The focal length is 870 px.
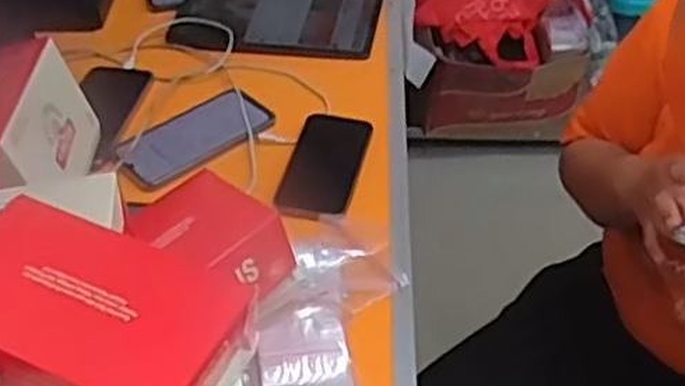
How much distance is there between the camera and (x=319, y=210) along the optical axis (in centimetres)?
83.2

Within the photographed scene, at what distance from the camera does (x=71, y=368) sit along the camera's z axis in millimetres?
458

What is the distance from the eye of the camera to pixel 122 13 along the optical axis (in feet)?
3.594

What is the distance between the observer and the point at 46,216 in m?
0.533

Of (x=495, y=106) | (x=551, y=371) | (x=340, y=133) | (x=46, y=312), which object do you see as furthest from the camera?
(x=495, y=106)

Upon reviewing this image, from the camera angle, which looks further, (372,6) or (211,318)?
(372,6)

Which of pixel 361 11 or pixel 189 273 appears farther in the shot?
pixel 361 11

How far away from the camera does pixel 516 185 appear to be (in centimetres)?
230.2

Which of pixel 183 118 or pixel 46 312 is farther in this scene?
pixel 183 118

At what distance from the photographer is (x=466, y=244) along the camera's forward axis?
7.850 ft

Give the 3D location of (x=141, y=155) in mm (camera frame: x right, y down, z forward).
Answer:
(-206, -38, 878)

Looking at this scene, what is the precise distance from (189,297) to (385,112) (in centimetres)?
47.3

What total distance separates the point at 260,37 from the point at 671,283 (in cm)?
53.0

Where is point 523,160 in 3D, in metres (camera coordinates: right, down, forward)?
(0.465, -0.084, 2.264)

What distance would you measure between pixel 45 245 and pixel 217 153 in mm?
380

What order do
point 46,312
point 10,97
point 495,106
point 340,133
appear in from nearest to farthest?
point 46,312
point 10,97
point 340,133
point 495,106

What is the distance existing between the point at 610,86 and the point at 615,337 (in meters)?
0.367

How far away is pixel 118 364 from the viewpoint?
461 millimetres

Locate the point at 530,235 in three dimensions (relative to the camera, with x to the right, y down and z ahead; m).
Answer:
(0.500, 0.114, 2.336)

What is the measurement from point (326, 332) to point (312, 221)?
15.3 centimetres

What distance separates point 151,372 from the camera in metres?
0.459

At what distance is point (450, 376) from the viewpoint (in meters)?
1.210

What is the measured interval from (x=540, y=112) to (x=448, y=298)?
66.7cm
